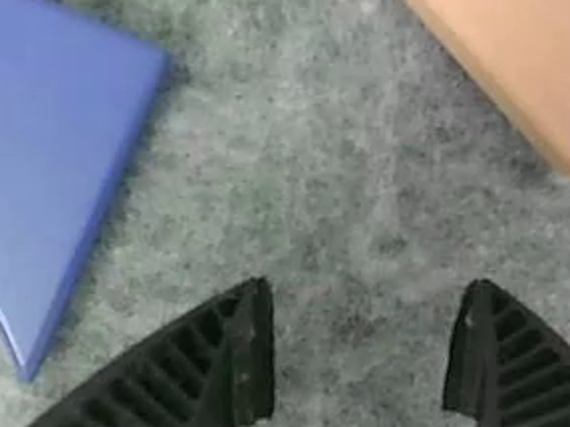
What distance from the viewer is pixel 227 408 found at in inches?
4.36

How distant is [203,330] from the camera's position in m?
0.114

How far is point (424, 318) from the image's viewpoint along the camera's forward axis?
5.21 inches

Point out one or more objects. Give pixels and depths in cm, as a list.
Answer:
- tan triangle [505,20]: 11.9 cm

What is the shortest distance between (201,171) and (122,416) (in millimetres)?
42

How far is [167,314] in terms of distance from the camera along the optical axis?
0.130m

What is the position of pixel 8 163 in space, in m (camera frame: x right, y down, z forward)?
(-0.036, -0.006, 0.118)

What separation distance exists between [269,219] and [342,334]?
0.79 inches

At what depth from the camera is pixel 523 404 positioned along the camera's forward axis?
0.102 m

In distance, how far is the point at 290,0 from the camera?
0.414 ft

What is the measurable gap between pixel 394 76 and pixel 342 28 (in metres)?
0.010

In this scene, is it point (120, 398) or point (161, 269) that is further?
point (161, 269)

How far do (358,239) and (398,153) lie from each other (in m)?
0.014

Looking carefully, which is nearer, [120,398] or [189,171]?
[120,398]

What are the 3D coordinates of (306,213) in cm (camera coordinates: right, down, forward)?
(0.3, 0.0, 13.0)

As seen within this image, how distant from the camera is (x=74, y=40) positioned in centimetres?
11.6

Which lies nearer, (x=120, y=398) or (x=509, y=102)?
(x=120, y=398)

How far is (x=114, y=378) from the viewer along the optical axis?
10.3 cm
